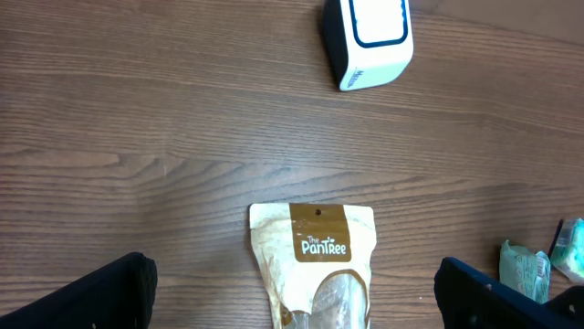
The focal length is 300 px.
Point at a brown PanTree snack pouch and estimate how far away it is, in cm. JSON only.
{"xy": [313, 238], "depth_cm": 31.5}
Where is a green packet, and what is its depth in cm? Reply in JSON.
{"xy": [524, 266], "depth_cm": 36.9}
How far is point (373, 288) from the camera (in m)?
0.353
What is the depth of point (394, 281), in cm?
36.2
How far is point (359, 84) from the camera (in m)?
0.379
